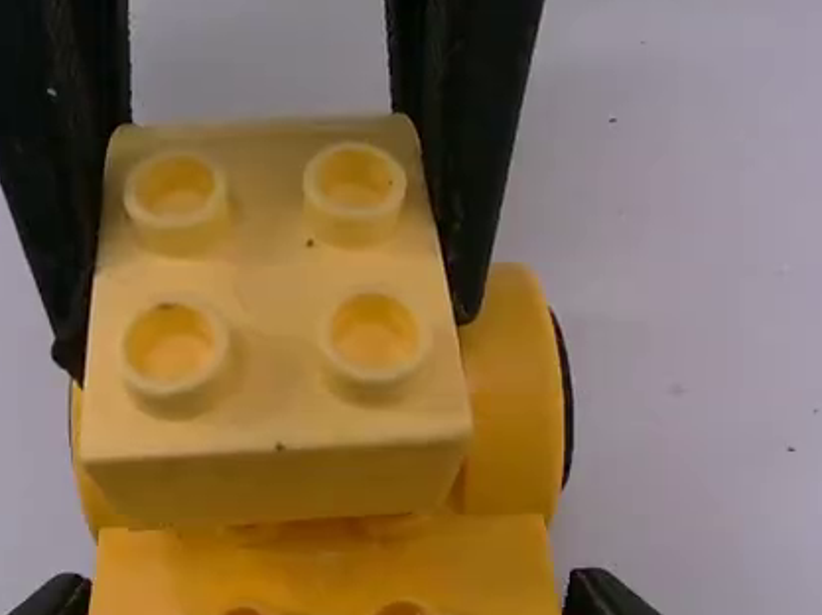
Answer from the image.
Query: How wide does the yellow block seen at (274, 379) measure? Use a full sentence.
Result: Edge to edge, the yellow block seen at (274, 379) spans 0.032 metres.
